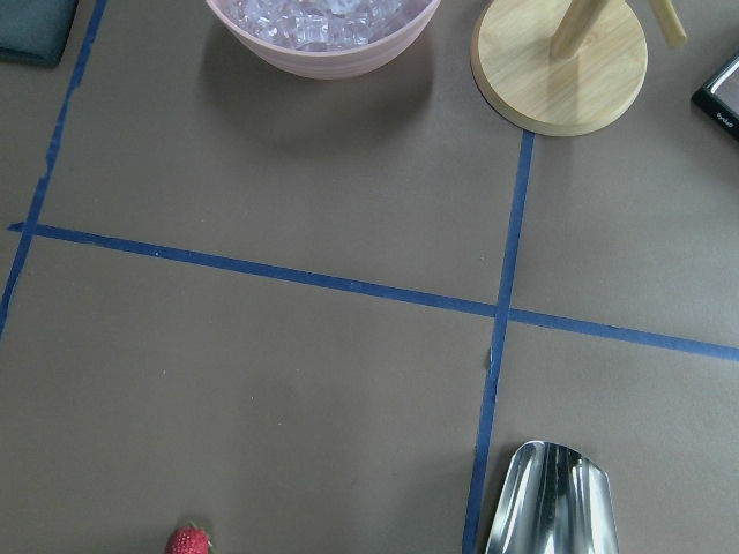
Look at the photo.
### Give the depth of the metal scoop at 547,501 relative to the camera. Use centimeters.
Roughly 38.9 cm.

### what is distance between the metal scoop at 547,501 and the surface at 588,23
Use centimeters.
approx 35.9 cm

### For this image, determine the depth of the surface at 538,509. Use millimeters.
Approximately 388 mm.

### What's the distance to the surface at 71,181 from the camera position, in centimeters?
The depth is 45.3 cm.

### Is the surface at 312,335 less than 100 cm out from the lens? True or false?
true

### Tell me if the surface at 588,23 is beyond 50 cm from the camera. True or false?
false

